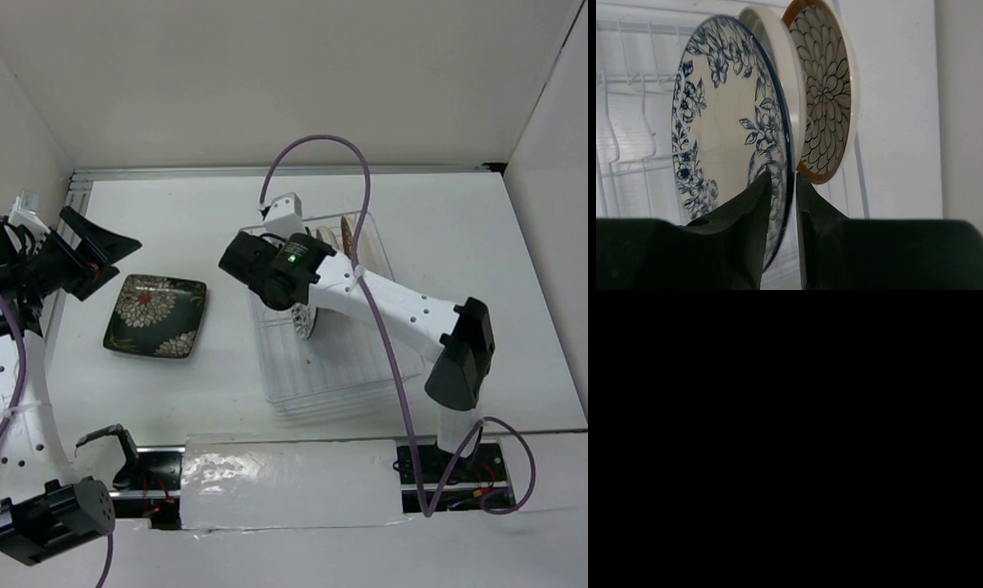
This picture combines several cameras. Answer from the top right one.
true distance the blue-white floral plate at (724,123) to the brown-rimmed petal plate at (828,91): 13 centimetres.
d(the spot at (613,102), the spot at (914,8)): 63 centimetres.
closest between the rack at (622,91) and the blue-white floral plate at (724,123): The blue-white floral plate.
